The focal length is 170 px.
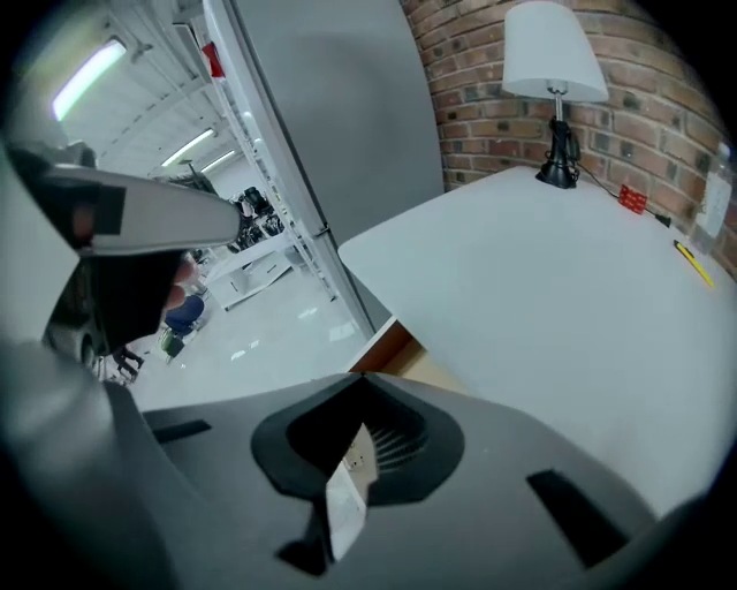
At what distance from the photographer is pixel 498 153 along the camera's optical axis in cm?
38.9

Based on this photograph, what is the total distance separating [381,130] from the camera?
0.391 m

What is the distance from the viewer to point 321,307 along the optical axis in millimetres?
1348

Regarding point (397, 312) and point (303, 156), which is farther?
point (303, 156)

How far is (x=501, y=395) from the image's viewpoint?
9.4 centimetres

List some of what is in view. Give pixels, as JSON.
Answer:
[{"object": "white-shaded lamp", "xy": [554, 82]}]

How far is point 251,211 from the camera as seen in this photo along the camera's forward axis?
3.837 m

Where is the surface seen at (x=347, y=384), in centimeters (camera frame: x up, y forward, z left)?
(-5.3, 8.7, 1.1)

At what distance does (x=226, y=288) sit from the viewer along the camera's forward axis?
166.8 cm

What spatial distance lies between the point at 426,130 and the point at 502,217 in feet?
1.615

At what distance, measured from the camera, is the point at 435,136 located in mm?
466

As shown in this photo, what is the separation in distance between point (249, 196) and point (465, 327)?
5321mm

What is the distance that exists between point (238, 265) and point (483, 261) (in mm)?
2239

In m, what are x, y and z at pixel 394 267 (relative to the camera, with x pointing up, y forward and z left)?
(0.022, 0.184, -0.030)

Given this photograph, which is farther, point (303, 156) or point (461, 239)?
point (303, 156)

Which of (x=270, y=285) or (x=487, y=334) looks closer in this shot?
(x=487, y=334)

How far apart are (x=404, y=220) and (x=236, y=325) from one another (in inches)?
76.55

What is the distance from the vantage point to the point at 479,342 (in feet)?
0.352
